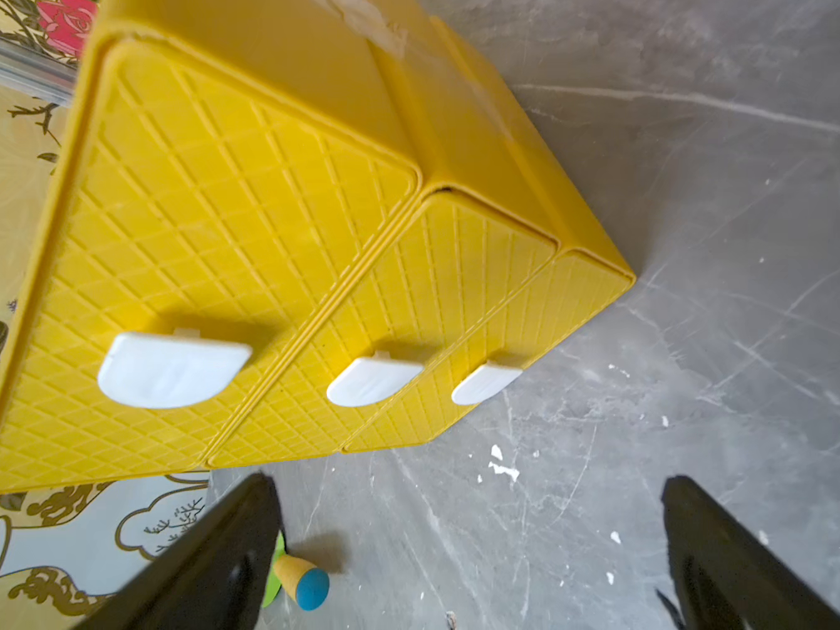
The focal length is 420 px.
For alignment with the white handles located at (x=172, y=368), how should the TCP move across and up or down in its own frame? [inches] Left: 3.4 in and up: 0.1 in.
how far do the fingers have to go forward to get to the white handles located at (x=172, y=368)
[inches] About 1.4 in.
